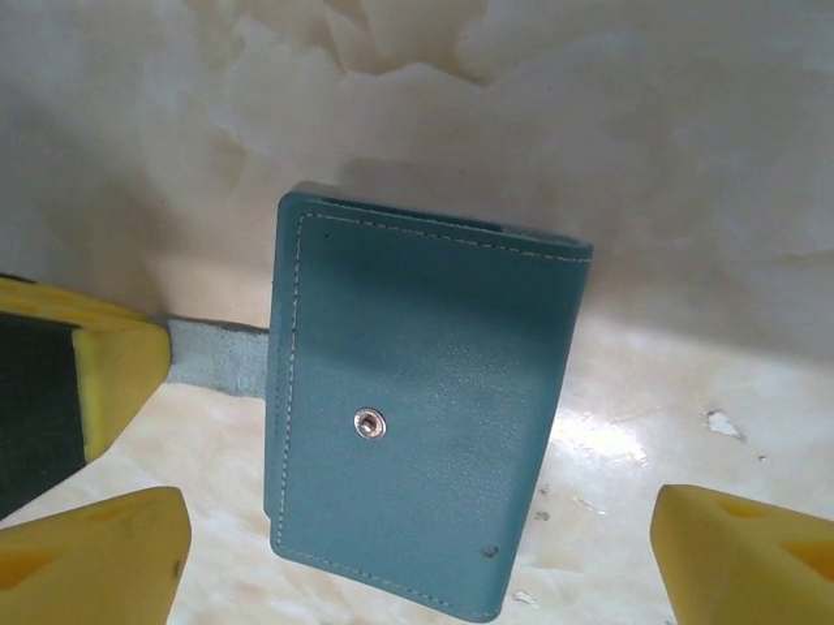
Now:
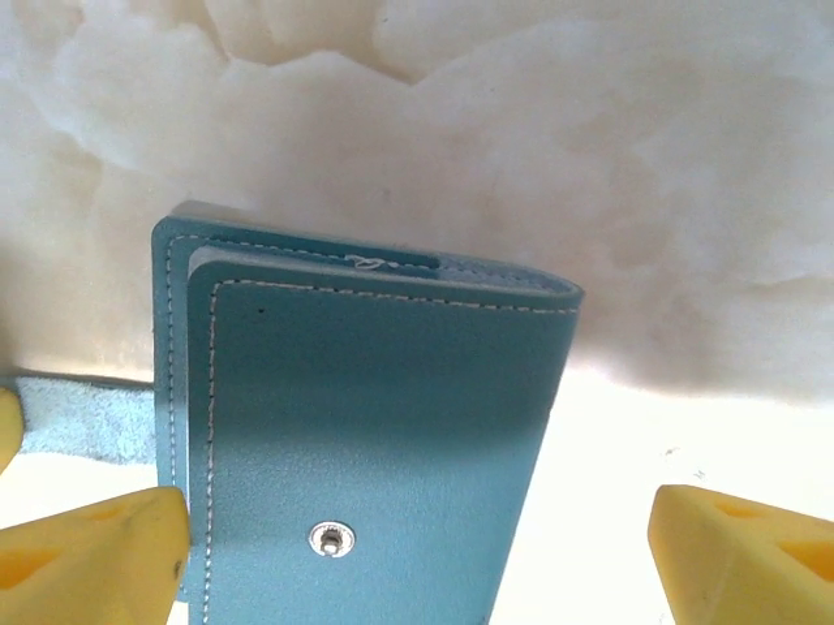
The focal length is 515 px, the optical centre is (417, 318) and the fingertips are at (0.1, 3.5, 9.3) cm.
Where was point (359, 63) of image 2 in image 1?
[443, 71]
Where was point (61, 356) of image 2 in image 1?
[203, 305]
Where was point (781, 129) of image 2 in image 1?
[807, 115]
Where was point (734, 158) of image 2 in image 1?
[763, 141]
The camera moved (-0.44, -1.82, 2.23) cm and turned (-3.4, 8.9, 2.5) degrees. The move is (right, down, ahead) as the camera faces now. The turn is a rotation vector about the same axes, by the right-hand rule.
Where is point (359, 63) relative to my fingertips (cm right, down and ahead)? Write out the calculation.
Same point in image 1: (443, 71)
Lens distortion: small
Corrected for the turn = (443, 71) rotated by (3.4, -8.9, -2.5) degrees = (350, 31)
Parallax in y = 31 - 63 = -32 px
Pixels from centre = 31 - 318 = -287 px
Depth = (focal length × move down - pixels from centre × move ahead) / parallax = (515 × (-1.82) - (-287) × 2.23) / (-32) = (-937.3 - (-640.01)) / (-32) = -297.29 / (-32) = 9.3 cm
Right of the camera = (x - centre x) × depth / focal length = (359 - 417) × 9.3 / 515 = -1.0 cm
Down from the camera = (y - centre y) × depth / focal length = (63 - 318) × 9.3 / 515 = -4.6 cm
From the fingertips = (right, down, depth) - fingertips = (-1.0, -4.6, 9.3) - (0.1, 3.5, 9.3) = (-1.1, -8.1, 0.0) cm
Between the fingers? no
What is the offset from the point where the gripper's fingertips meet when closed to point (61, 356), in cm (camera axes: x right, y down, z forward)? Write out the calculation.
Same point in image 1: (203, 305)
Lens distortion: small
Corrected for the turn = (203, 305) rotated by (3.4, -8.9, -2.5) degrees = (100, 284)
Parallax in y = 284 - 356 = -72 px
Pixels from centre = 284 - 318 = -34 px
Depth = (focal length × move down - pixels from centre × move ahead) / parallax = (515 × (-1.82) - (-34) × 2.23) / (-72) = (-937.3 - (-75.82)) / (-72) = -861.48 / (-72) = 12.0 cm
Right of the camera = (x - centre x) × depth / focal length = (61 - 417) × 12.0 / 515 = -8.3 cm
Down from the camera = (y - centre y) × depth / focal length = (356 - 318) × 12.0 / 515 = 0.9 cm
From the fingertips = (right, down, depth) - fingertips = (-8.3, 0.9, 12.0) - (0.1, 3.5, 9.3) = (-8.4, -2.6, 2.7) cm
Between the fingers? no
